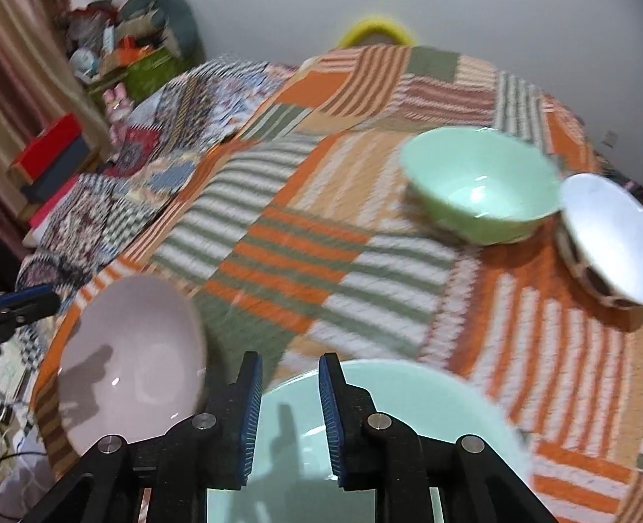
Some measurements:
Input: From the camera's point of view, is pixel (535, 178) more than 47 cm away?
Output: no
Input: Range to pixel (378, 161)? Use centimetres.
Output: 32.7 cm
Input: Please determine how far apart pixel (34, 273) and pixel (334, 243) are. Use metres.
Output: 0.655 m
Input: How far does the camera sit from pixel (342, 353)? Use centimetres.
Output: 19.9 cm
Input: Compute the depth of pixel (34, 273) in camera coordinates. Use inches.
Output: 18.0 in
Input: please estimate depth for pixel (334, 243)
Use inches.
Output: 10.8 in
